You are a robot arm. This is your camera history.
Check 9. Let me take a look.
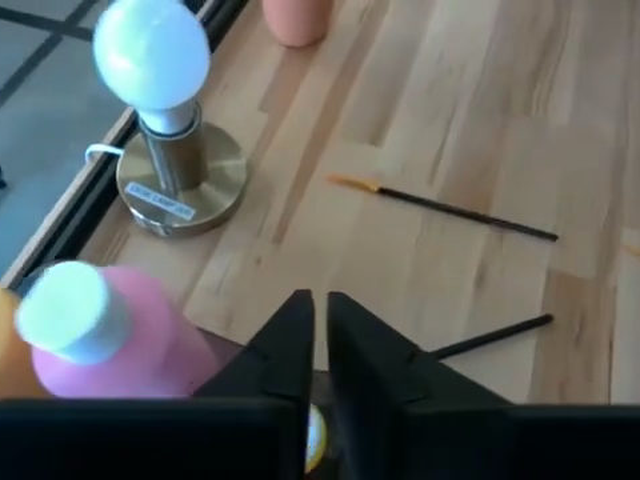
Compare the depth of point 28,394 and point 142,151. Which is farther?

Point 142,151 is further away.

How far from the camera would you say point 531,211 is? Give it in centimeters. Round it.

Estimated at 33 centimeters.

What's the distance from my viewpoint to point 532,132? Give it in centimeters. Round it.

It's roughly 37 centimeters from the lens.

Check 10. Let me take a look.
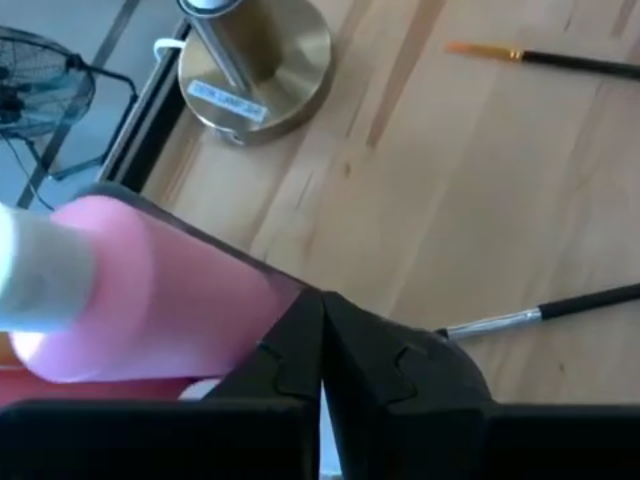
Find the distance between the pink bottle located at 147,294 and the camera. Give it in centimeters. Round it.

Around 10 centimeters.

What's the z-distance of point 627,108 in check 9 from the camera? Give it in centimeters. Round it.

About 38 centimeters.

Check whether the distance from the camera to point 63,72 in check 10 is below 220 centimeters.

Yep.

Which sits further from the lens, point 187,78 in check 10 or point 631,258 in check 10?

Point 187,78 in check 10, I'd say.

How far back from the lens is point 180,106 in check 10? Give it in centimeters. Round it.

29 centimeters.

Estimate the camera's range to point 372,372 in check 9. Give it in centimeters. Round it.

That's 7 centimeters.

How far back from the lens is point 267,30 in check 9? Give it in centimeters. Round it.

It's roughly 43 centimeters from the lens.

